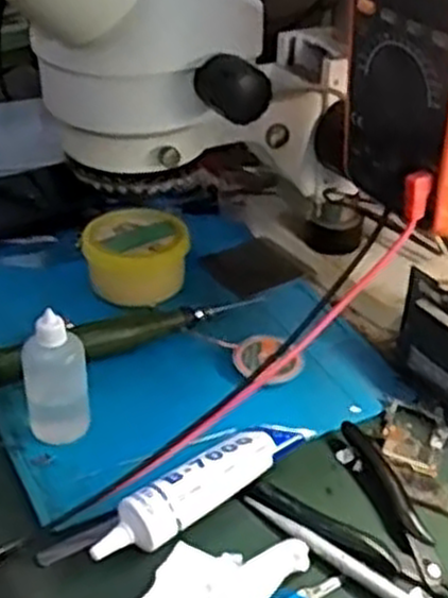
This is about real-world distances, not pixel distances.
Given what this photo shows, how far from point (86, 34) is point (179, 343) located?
220 mm

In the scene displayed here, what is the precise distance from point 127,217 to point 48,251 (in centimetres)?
9.0

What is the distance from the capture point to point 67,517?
0.44m

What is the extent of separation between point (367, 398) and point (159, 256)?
17.7 cm

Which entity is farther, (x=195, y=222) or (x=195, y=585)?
(x=195, y=222)

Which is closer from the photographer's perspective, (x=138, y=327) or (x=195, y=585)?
(x=195, y=585)

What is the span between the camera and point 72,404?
49.5cm

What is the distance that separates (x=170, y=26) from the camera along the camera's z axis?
448 mm

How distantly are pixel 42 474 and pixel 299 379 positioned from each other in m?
0.17

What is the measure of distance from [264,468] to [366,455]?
6.9cm

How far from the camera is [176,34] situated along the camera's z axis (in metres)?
0.45

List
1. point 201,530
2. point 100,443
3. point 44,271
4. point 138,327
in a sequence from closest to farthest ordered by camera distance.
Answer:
point 201,530, point 100,443, point 138,327, point 44,271

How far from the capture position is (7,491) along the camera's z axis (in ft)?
1.56

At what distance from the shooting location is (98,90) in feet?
1.55

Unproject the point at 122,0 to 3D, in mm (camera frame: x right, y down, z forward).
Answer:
(-50, -148, 426)

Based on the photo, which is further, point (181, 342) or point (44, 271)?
point (44, 271)

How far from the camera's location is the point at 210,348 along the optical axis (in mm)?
569

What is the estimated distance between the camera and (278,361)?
1.515 feet

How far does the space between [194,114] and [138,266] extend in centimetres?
14.7

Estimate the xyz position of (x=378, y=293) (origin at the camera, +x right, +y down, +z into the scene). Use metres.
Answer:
(0.113, -0.004, 0.624)

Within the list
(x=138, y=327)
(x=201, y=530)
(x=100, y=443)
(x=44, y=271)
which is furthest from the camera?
(x=44, y=271)

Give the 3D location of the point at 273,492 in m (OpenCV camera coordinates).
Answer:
(0.027, 0.106, 0.465)

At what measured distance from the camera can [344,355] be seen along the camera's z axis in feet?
1.90
